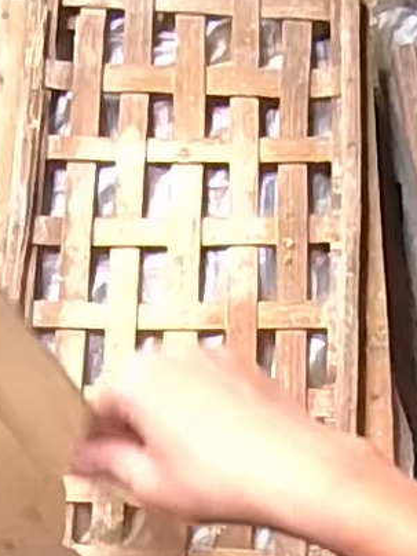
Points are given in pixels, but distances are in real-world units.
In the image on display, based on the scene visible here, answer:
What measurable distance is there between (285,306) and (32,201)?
23.2cm

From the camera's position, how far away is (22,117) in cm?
74.5

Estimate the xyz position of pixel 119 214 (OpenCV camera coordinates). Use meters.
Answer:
(-0.077, -0.055, 0.740)

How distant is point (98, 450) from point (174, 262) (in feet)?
1.187

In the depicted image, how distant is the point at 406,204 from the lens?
2.574ft

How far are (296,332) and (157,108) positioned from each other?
23.2cm

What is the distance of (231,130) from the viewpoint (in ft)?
2.465

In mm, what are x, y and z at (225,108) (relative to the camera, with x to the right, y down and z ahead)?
(14, -148, 756)

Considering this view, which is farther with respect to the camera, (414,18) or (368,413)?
(414,18)

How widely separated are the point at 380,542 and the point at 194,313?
434mm

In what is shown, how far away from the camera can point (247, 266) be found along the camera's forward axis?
726 mm

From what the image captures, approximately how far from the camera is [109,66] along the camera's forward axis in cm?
76.4

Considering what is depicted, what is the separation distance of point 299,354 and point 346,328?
0.144ft

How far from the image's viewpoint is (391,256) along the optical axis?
0.825m

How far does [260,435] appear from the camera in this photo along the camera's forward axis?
1.076ft

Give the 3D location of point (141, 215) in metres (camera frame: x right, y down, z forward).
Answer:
(-0.058, -0.053, 0.740)

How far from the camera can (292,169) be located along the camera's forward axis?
74.3 centimetres

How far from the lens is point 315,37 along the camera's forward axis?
763 mm

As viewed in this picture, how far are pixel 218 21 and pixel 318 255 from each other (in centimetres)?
22.9
